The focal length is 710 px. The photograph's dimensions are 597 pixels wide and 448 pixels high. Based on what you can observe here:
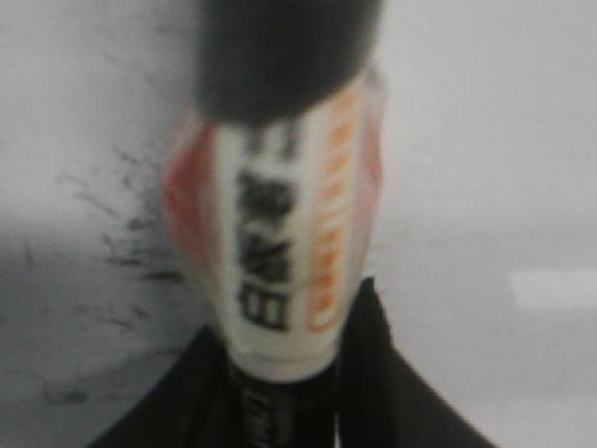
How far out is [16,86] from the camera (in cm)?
9.9

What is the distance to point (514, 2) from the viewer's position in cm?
9.4

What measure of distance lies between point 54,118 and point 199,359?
1.58 inches

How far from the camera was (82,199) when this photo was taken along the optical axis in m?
0.11

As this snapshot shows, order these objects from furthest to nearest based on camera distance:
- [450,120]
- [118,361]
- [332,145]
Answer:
1. [118,361]
2. [450,120]
3. [332,145]

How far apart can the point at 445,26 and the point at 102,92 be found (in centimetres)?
4.8

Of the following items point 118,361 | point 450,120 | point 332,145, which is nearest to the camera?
point 332,145

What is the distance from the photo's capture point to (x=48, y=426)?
13.4 centimetres

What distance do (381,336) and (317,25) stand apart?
4.6cm

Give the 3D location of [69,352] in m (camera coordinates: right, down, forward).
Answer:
(-0.040, 0.022, 0.124)

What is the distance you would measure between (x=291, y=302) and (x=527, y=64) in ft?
0.15

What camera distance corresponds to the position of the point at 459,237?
11.3 centimetres

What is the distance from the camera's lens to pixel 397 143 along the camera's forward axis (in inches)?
4.13

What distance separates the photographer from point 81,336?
12.2cm

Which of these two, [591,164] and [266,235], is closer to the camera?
[266,235]

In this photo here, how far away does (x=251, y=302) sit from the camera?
9.1cm

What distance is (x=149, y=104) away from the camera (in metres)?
0.10

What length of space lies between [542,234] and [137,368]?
0.07 meters

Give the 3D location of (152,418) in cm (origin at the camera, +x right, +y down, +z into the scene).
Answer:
(-1.8, 2.4, 8.8)

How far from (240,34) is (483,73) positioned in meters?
0.04

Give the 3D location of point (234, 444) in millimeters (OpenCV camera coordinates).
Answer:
(-9, 32, 105)

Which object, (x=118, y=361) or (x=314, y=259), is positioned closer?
(x=314, y=259)

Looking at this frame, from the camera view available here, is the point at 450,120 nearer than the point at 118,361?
Yes
